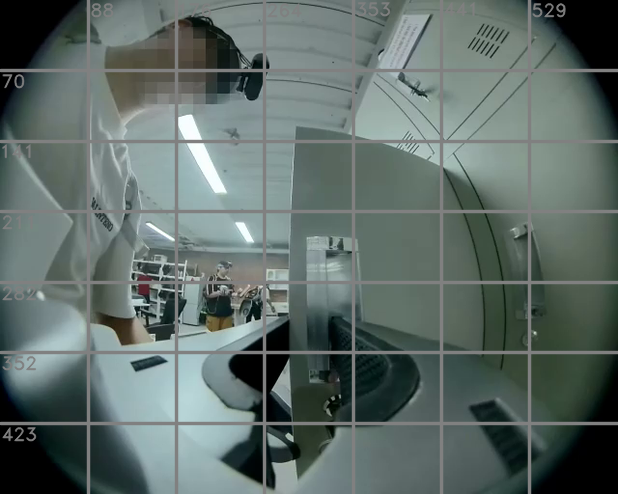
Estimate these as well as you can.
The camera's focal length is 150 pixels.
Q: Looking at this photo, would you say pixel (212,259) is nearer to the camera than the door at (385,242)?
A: No.
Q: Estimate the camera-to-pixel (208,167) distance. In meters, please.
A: Around 1.38m.
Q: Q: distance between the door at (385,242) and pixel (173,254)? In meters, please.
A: approx 6.57m
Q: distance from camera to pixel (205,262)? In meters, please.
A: It's about 4.43m away.
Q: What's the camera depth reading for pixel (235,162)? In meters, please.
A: Maybe 1.80m.
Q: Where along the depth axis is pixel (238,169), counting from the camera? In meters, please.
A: Close to 1.93m.
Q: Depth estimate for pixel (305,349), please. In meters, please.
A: About 0.10m.
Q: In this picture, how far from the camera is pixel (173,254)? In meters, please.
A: 4.25m, roughly.
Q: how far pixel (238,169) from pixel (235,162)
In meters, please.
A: About 0.14m apart.
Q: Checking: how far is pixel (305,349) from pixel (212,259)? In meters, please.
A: About 5.53m, straight-line.
